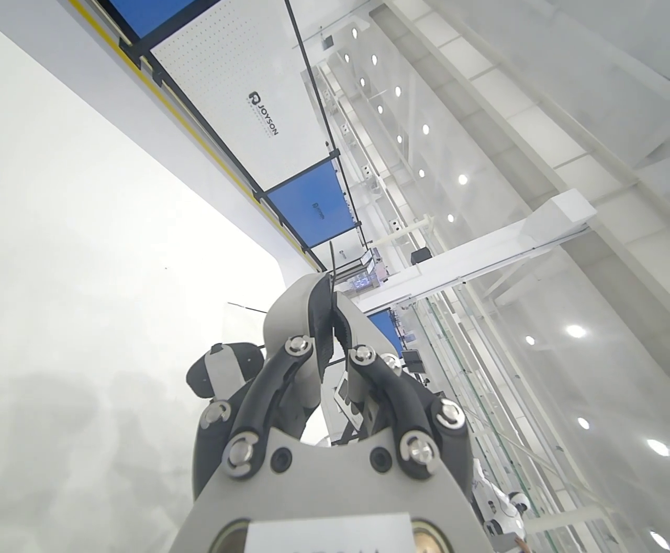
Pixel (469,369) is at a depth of 5.02 m.
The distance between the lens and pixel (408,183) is 5.69 m.
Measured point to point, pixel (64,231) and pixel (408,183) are 6.41 m apart.
